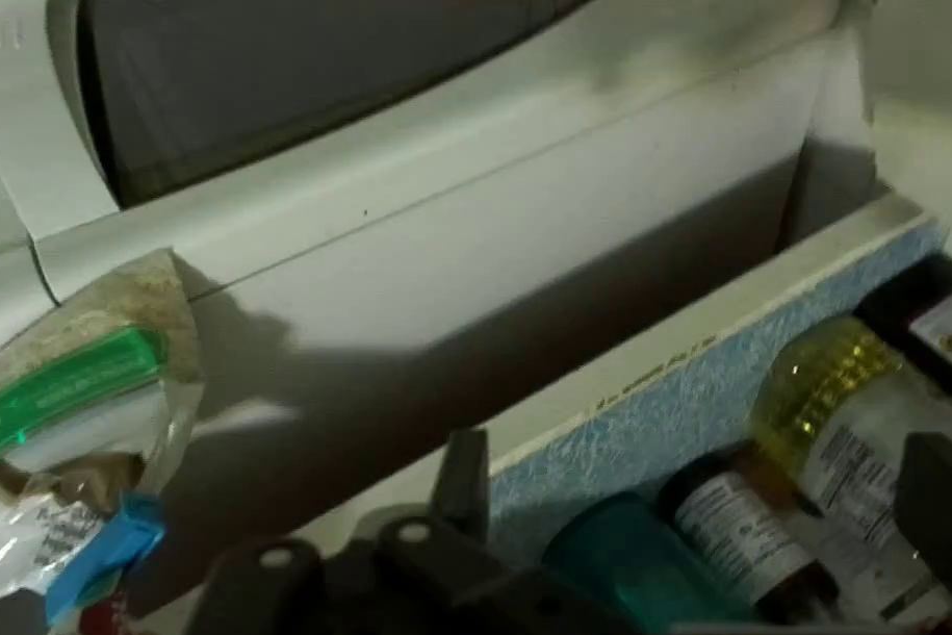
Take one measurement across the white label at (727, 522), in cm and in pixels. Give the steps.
Actual span ≈ 6.3 cm
Edges: (696, 488), (780, 582)
Span in pixels = sqrt((780 - 696)^2 + (582 - 488)^2) = 126 px
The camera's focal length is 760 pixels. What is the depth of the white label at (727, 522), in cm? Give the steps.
Depth = focal length * actual span / span in pixels = 760 * 6.3 / 126 = 38.0 cm
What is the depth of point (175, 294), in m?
0.27
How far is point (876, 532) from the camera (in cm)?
37.0
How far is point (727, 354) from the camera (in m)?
0.35
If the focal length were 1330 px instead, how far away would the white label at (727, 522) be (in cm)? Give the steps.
Depth = focal length * actual span / span in pixels = 1330 * 6.3 / 126 = 66.5 cm
